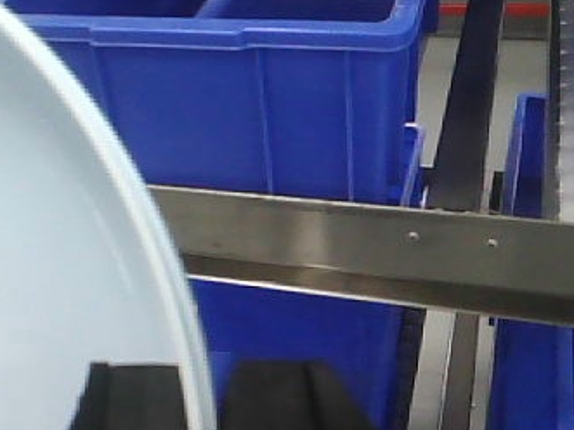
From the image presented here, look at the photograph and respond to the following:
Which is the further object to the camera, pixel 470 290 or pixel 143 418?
pixel 470 290

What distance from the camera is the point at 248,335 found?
128.7 cm

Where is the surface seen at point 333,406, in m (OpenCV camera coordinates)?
(0.005, 0.023, 0.104)

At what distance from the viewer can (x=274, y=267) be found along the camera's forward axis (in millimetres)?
758

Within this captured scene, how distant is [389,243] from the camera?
0.709 metres

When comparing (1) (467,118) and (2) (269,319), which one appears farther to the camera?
(2) (269,319)

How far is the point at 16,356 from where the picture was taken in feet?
0.511

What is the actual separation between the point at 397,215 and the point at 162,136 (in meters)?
0.204

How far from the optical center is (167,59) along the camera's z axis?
664mm

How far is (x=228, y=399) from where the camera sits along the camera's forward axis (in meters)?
0.107

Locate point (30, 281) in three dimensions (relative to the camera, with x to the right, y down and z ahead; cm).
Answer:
(-4.7, 1.2, 15.5)

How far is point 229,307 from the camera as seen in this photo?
126.7 cm

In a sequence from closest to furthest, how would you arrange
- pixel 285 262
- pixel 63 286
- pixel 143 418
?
pixel 143 418
pixel 63 286
pixel 285 262

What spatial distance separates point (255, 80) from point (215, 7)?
18.95 inches

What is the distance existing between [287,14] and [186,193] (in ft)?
1.347

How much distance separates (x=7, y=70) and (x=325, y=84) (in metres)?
0.517

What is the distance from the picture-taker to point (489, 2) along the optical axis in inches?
38.99

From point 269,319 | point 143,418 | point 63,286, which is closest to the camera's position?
point 143,418

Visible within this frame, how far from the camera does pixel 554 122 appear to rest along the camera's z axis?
0.827 m

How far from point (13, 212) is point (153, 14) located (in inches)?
34.95

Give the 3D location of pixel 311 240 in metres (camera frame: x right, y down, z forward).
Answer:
(0.020, 0.021, 0.728)

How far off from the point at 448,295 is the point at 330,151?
15.6 centimetres
